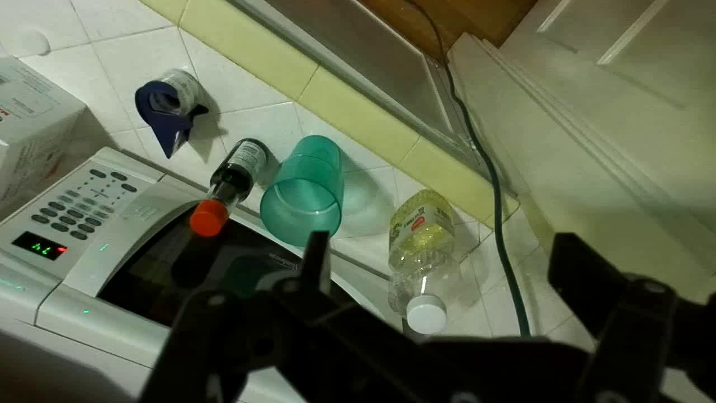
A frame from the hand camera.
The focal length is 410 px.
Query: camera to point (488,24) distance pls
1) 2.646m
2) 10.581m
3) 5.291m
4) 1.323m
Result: 4)
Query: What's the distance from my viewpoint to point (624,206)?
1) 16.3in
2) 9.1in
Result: 1)
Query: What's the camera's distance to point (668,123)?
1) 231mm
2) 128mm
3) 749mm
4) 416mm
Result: 4)
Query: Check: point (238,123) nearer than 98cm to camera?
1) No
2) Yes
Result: 2)
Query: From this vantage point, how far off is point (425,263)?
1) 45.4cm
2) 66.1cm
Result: 1)
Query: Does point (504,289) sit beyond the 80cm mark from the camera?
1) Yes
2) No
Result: 2)
